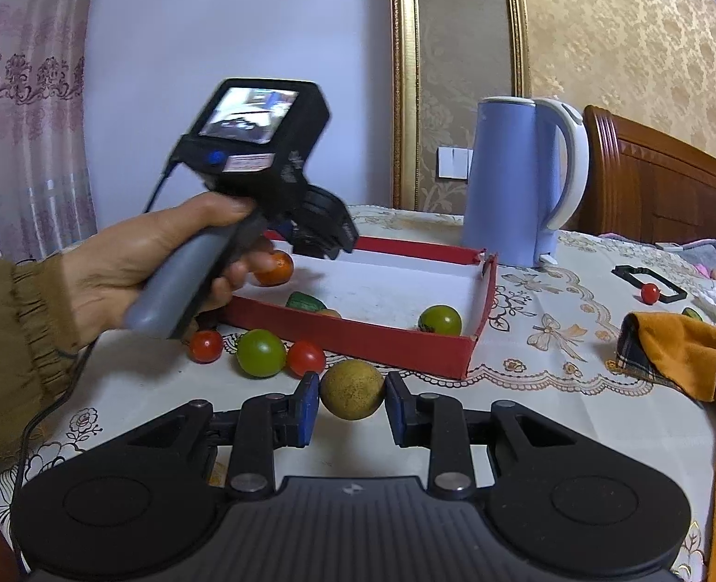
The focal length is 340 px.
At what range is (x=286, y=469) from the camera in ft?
0.545

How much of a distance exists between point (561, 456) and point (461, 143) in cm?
99.7

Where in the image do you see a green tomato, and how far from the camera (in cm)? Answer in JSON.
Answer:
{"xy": [261, 352], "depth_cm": 22.7}

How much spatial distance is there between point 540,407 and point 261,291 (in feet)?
0.954

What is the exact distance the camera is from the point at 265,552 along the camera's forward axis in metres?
0.039

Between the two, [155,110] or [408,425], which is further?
[155,110]

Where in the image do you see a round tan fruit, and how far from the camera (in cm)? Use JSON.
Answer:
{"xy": [352, 390], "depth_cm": 12.9}

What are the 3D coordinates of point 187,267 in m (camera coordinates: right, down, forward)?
(-0.097, -0.014, 0.182)

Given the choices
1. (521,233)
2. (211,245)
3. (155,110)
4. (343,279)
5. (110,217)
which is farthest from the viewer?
(110,217)

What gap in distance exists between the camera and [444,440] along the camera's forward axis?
2.80 inches

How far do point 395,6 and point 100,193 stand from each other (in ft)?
4.223

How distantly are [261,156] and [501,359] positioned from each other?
0.727 ft

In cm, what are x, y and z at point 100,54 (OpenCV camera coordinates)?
(-103.3, -97.0, 86.1)

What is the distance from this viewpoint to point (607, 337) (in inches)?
10.70

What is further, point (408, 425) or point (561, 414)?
point (561, 414)

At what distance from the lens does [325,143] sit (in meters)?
1.022

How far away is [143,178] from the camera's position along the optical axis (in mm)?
1081

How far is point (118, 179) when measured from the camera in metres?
1.082

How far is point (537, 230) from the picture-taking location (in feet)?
1.367
